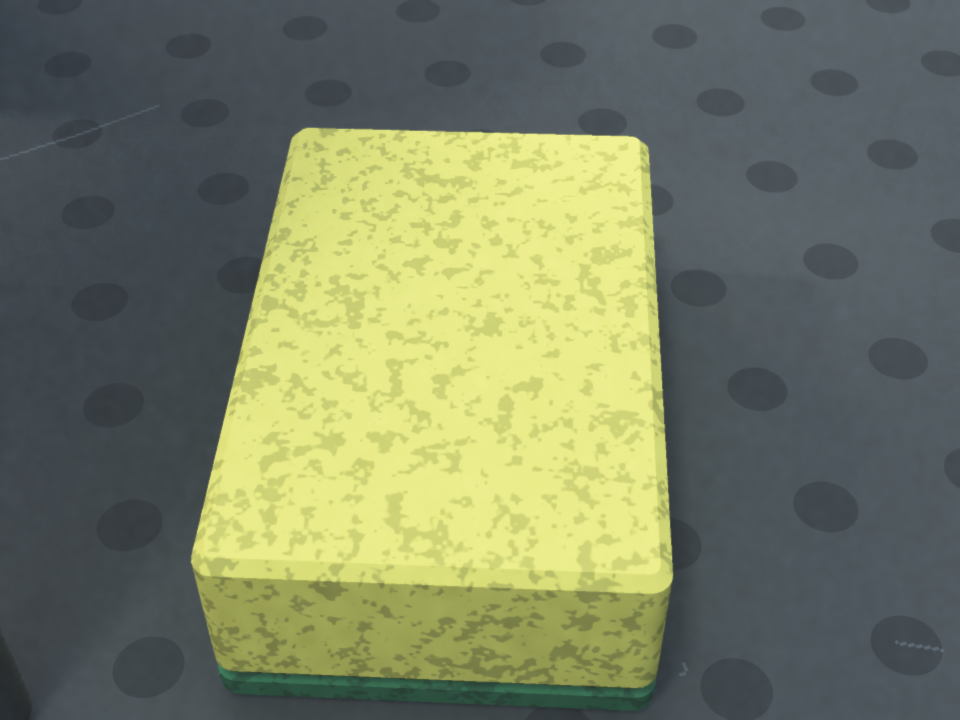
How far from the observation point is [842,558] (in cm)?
24.9

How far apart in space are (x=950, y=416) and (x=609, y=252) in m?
0.078

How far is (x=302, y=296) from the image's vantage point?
0.245 meters

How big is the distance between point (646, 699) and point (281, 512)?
0.067 m

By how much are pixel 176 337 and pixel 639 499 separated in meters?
0.119

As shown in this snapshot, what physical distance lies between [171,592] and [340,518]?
0.050 meters

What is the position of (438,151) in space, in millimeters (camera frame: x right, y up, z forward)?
(-8, 41, 274)

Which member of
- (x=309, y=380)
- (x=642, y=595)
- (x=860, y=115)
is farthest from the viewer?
(x=860, y=115)

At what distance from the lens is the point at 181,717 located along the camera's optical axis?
0.227 meters

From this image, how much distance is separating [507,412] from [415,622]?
37 mm

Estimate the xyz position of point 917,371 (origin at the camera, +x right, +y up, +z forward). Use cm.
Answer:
(8.9, -0.2, 28.2)

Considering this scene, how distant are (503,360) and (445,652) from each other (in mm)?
49

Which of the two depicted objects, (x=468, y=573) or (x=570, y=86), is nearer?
(x=468, y=573)

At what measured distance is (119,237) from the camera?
1.022 ft

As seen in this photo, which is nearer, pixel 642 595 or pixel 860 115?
pixel 642 595

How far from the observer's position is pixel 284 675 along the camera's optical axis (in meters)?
0.226

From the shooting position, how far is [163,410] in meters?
0.275

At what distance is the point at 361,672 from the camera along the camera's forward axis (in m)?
0.222

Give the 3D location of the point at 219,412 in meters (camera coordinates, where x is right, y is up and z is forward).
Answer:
(-0.051, -0.010, 0.274)

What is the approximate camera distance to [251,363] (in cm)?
23.4

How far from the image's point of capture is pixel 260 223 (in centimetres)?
31.5

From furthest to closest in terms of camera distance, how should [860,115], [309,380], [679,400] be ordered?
[860,115]
[679,400]
[309,380]
